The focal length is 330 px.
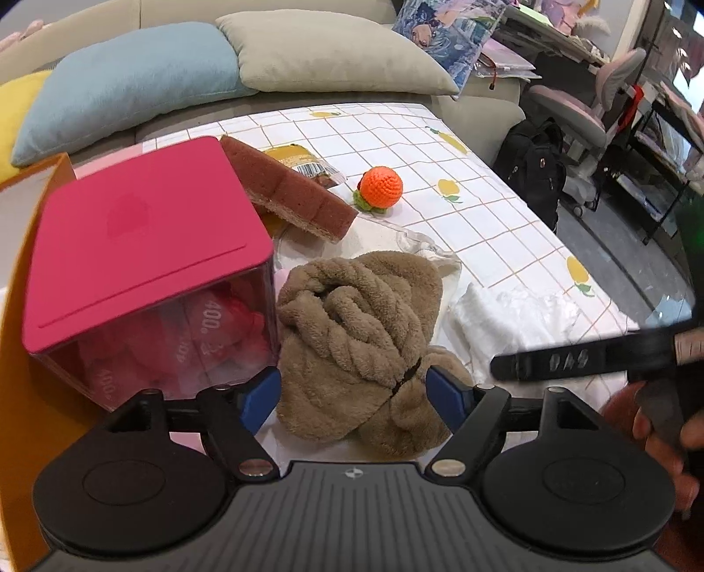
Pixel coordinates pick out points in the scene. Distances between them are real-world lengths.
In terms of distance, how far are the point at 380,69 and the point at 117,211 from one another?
1.793ft

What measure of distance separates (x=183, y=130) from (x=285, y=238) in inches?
11.87

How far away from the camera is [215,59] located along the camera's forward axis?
1.328 feet

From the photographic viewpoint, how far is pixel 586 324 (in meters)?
0.288

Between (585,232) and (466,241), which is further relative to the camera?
(585,232)

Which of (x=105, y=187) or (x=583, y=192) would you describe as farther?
(x=583, y=192)

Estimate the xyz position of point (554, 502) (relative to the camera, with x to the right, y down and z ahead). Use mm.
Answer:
(37, 38, 43)

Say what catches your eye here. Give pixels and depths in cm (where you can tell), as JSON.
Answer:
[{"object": "checked tablecloth", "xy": [483, 211], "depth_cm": 36.6}, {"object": "twisted brown towel", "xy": [353, 316], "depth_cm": 17.7}, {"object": "yellow packet", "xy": [304, 160], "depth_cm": 29.0}, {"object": "black backpack", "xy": [537, 163], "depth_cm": 73.2}, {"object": "orange tray wall", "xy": [16, 367]}, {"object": "pink-lidded clear box", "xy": [141, 229]}]

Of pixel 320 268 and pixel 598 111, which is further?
pixel 598 111

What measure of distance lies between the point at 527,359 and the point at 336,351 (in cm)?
11.3

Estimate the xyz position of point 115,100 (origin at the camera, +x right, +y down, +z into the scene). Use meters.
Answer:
(-0.359, -0.293, 0.331)

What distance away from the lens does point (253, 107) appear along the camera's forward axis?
18.45 inches

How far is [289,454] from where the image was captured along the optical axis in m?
0.184

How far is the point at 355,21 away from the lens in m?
0.588

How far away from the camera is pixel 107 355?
4.65 inches

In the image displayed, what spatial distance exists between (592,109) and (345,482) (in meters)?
1.947

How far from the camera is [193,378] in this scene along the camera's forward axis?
16.9 cm

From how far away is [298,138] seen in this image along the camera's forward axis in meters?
0.401
